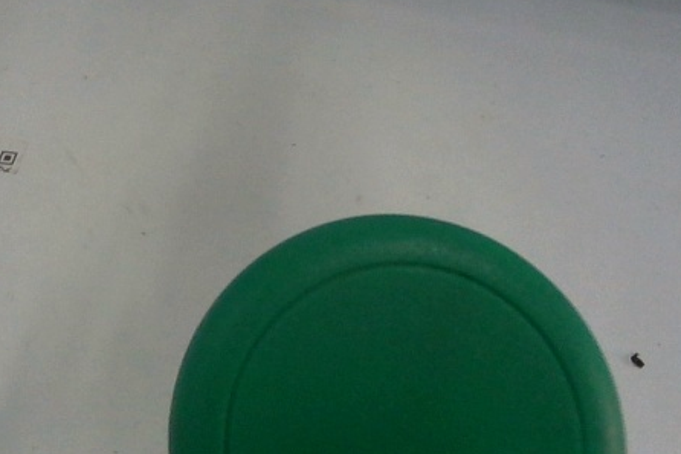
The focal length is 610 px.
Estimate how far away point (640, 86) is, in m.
0.343
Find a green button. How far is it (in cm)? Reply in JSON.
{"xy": [396, 424], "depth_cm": 6.1}
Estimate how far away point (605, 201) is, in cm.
30.2
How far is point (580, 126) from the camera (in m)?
0.325
